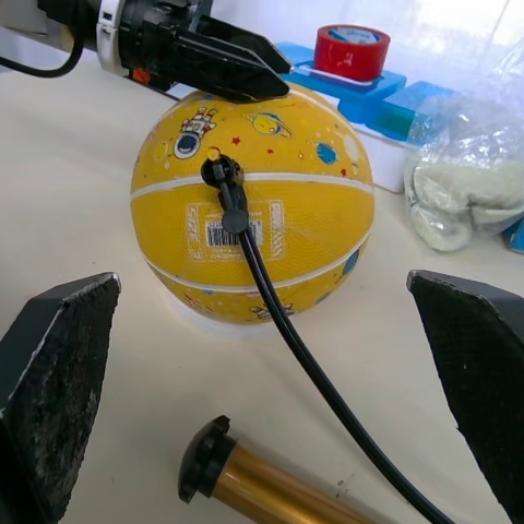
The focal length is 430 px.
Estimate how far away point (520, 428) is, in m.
0.066
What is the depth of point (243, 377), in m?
0.288
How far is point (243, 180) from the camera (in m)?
0.231
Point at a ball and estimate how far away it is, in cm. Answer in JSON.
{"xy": [306, 180], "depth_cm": 23.8}
